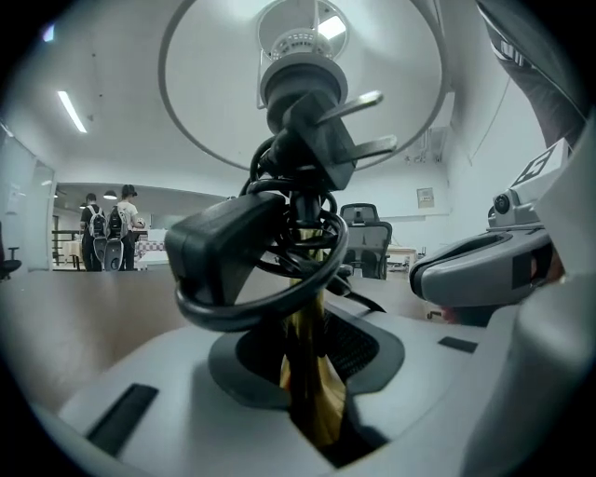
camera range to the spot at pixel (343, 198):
4.36m
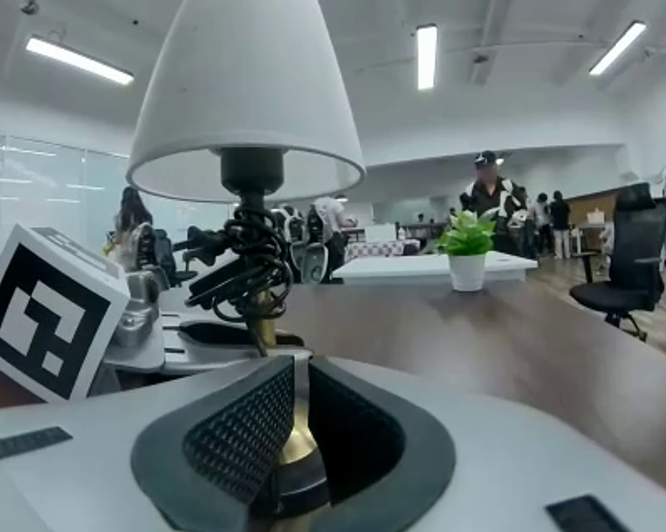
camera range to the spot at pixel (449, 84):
3.50m
